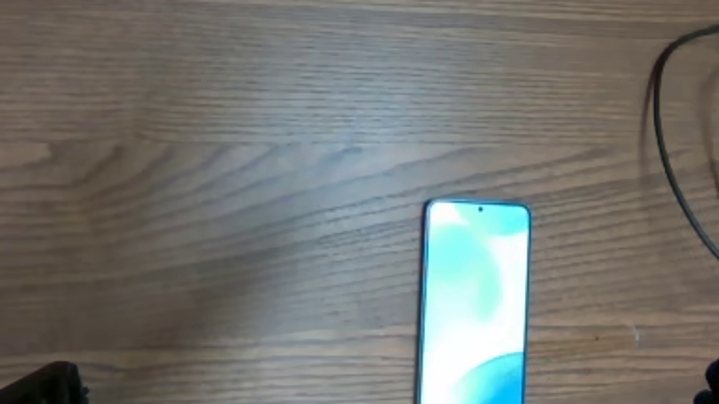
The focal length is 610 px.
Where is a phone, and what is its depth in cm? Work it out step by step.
Position in the image: (477, 228)
Edge pixels: (421, 318), (526, 322)
Span in the image = √((526 - 421)² + (322 - 318)²) = 105 px
True span ≈ 7.3 cm
Distance = focal length × true span / span in the image = 610 × 7.3 / 105 = 42.4 cm
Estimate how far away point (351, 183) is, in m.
0.40
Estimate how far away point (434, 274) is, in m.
0.40
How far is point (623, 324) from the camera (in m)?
0.44
